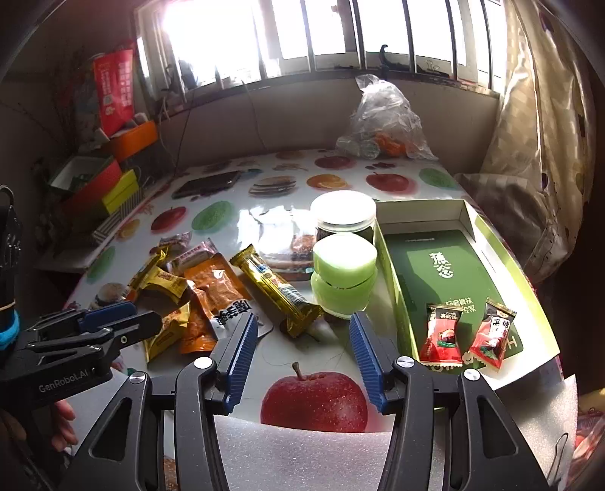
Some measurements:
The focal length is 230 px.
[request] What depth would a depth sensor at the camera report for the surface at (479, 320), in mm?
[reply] About 172 millimetres.
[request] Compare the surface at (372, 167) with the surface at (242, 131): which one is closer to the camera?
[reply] The surface at (372, 167).
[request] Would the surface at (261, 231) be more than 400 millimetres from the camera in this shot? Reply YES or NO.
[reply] NO.
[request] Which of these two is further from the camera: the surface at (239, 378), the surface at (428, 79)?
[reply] The surface at (428, 79).
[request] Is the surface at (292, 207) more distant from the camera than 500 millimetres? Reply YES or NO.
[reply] NO.
